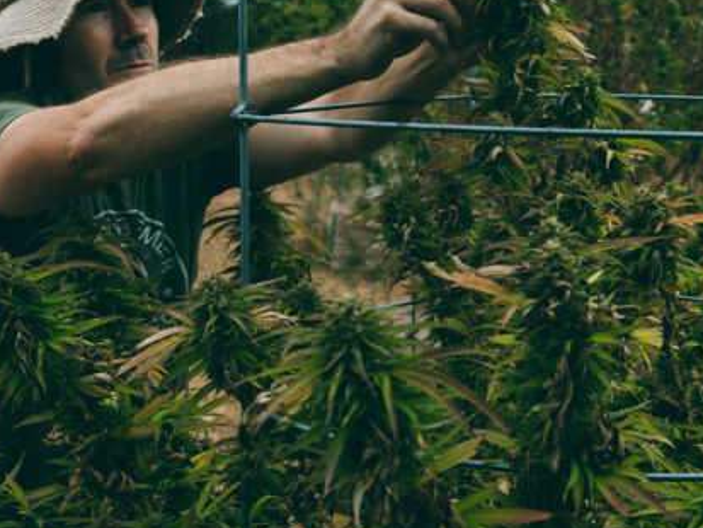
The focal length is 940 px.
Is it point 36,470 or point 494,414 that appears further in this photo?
point 36,470

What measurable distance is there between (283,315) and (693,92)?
4188mm

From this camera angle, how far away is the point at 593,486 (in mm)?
1087

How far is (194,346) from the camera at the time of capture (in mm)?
1285

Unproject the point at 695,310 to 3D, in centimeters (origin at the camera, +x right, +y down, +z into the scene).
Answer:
(60, 8, 159)

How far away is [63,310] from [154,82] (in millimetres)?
479

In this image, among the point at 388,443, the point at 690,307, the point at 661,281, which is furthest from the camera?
the point at 690,307

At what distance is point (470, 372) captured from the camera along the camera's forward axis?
1.34 m

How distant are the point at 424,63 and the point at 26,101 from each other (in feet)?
3.12

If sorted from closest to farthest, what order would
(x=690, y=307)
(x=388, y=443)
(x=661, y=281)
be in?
(x=388, y=443) < (x=661, y=281) < (x=690, y=307)

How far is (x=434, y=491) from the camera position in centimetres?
105

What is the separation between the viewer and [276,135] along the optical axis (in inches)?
89.6

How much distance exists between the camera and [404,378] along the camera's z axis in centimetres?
102

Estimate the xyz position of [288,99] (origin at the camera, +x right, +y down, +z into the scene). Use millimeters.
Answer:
(-100, -273, 1569)

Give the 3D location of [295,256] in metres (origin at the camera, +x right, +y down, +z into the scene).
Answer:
(-0.10, -0.02, 1.83)

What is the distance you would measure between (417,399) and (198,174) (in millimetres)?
1627

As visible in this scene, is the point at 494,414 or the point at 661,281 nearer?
the point at 494,414

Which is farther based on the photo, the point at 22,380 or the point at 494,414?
the point at 22,380

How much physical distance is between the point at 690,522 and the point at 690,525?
0.09 ft

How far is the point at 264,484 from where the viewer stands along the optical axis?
141cm

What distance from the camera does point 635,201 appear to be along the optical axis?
54.8 inches

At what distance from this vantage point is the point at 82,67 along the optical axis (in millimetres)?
2279

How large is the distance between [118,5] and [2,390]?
3.52 feet
